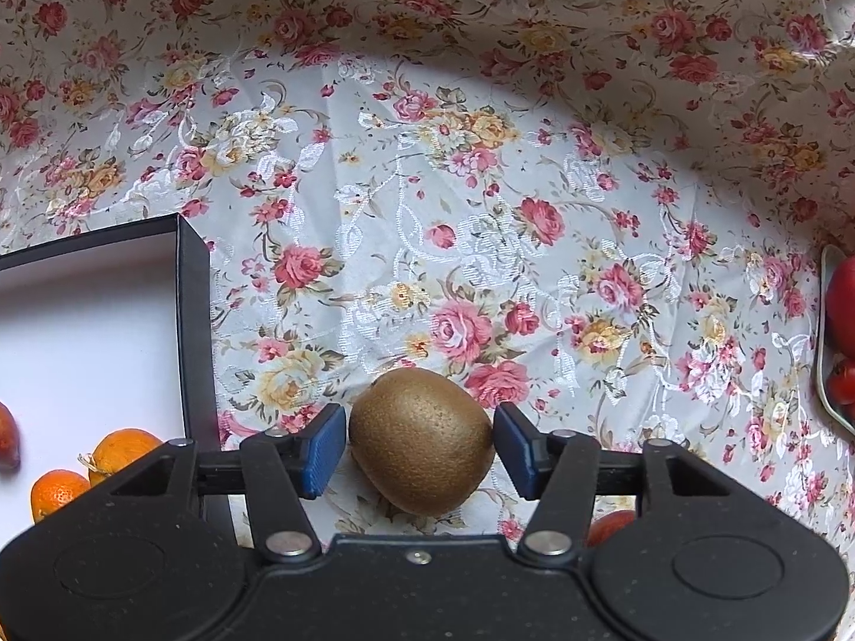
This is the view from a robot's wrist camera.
### Drawing a vertical divider line midway between the mandarin at (x=122, y=446) and the kiwi at (x=417, y=433), which side of it is the mandarin at (x=122, y=446) on, left or right?
left

### If the wrist rolled 180 degrees so the camera is upside down, would the kiwi at (x=417, y=433) show up to the right or left of the mandarin at (x=122, y=446)?
left

